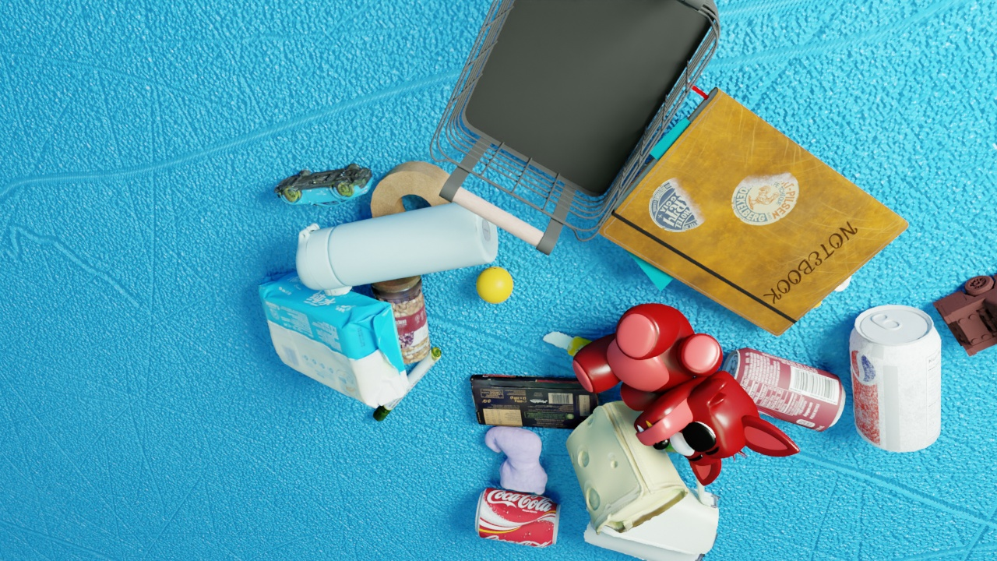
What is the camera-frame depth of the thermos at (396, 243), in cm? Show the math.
Edge pixels: (296, 264), (497, 232)
Actual span across the line of sight ≈ 20.6 cm
Span in the image = √((497 - 296)² + (264 - 232)²) = 204 px
Focal length ≈ 710 px
Depth = focal length · actual span / span in the image = 710 · 20.6 / 204 = 71.7 cm
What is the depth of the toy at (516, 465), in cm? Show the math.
Edge pixels: (516, 427), (516, 491)
Actual span across the line of sight ≈ 8.1 cm
Span in the image = 491 - 427 = 64 px
Depth = focal length · actual span / span in the image = 710 · 8.1 / 64 = 89.9 cm
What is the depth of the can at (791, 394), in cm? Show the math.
Edge pixels: (721, 369), (844, 407)
Actual span across the line of sight ≈ 13.5 cm
Span in the image = √((844 - 721)² + (407 - 369)²) = 129 px
Depth = focal length · actual span / span in the image = 710 · 13.5 / 129 = 74.3 cm
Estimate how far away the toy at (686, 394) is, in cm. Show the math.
Edge pixels: (632, 307), (789, 455)
Actual span across the line of sight ≈ 21.8 cm
Span in the image = √((789 - 632)² + (455 - 307)²) = 216 px
Depth = focal length · actual span / span in the image = 710 · 21.8 / 216 = 71.7 cm
